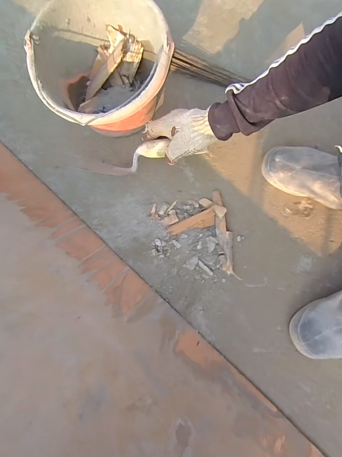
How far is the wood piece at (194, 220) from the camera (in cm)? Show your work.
Edges: (168, 233), (214, 211)
Real span ≈ 9.7 cm
Span in the image = √((214 − 168)² + (233 − 211)²) = 51 px
Focal length ≈ 260 px
Distance from the camera = focal length × real span ÷ span in the image = 260 × 9.7 ÷ 51 = 49.5 cm
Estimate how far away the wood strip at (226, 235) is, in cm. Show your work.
Edges: (216, 190), (232, 275)
Real span ≈ 16.9 cm
Span in the image = √((232 − 216)² + (275 − 190)²) = 86 px
Distance from the camera = focal length × real span ÷ span in the image = 260 × 16.9 ÷ 86 = 51.1 cm
